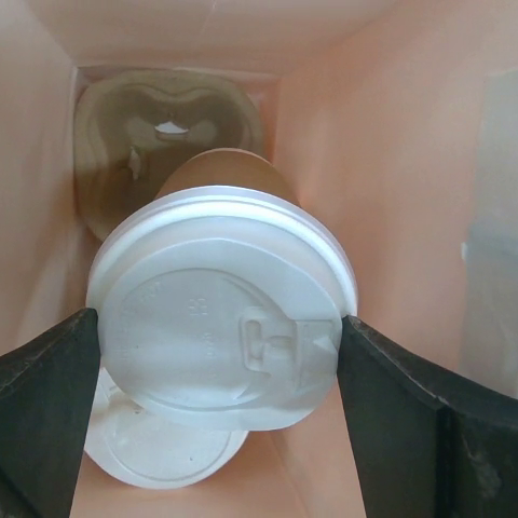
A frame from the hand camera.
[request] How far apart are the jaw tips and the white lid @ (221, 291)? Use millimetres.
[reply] 20mm from the fingertips.
